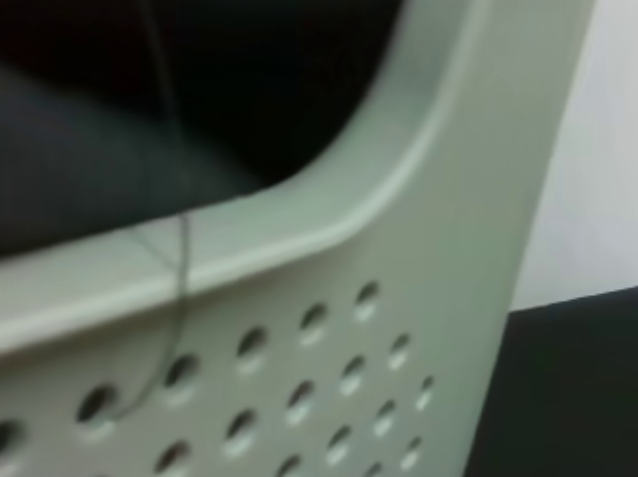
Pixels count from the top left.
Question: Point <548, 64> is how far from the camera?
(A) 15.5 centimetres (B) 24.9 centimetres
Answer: (A)

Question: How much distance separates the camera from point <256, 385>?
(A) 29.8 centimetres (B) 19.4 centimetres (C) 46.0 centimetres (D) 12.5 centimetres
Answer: (D)

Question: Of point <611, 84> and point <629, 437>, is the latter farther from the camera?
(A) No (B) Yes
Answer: (A)

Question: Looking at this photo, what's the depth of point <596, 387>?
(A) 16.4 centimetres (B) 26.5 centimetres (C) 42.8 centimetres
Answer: (C)

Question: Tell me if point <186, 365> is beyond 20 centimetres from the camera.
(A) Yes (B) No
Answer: (B)

